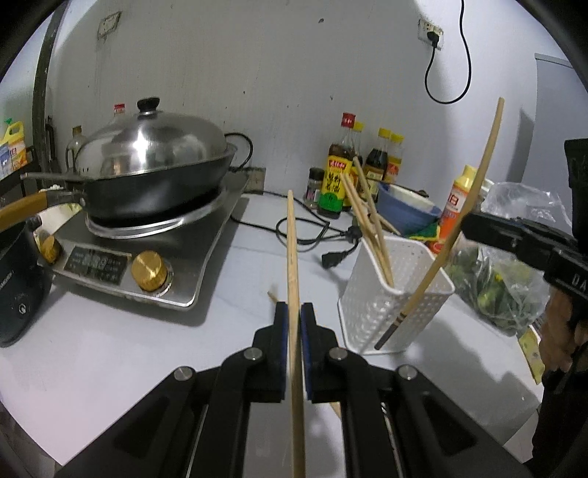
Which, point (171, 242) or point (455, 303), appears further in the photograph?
point (455, 303)

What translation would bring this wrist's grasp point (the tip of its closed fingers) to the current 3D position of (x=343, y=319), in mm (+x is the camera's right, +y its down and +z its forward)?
(71, 58, 161)

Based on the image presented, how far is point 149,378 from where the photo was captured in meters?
0.186

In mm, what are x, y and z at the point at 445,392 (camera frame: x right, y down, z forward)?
(206, 188, 203)

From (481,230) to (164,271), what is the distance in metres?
0.282

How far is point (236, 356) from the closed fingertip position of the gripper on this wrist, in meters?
0.057

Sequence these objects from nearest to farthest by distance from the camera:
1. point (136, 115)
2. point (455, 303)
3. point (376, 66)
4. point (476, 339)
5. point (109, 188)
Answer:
point (109, 188) → point (136, 115) → point (476, 339) → point (455, 303) → point (376, 66)

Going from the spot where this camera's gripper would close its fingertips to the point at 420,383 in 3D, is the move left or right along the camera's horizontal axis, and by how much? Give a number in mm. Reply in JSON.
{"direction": "right", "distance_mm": 44}

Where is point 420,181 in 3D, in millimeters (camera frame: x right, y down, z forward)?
(422, -226, 623)

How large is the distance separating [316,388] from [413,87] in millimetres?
731

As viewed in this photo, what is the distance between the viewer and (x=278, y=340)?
90 millimetres

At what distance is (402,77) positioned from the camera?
436 mm

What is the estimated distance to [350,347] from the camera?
0.255 metres

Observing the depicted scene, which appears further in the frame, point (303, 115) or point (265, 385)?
point (303, 115)

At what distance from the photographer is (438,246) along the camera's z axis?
1.418 ft

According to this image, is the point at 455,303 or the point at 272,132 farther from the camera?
the point at 272,132

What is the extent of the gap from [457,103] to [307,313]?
2.648 feet

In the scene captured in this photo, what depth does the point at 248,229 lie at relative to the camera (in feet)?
1.526

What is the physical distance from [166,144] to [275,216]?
1.047 feet

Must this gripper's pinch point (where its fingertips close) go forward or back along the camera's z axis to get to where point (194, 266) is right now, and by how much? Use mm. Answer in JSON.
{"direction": "forward", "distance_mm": 107}

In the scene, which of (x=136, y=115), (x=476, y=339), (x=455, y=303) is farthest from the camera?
(x=455, y=303)

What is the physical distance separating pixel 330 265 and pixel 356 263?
0.119 meters

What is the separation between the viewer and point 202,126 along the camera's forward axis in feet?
0.999

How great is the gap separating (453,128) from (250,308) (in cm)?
78.0

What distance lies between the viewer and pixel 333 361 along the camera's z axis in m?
0.074

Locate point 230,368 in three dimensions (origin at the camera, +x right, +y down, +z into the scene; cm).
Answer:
(-2.2, 4.1, 7.0)

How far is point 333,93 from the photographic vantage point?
0.483 metres
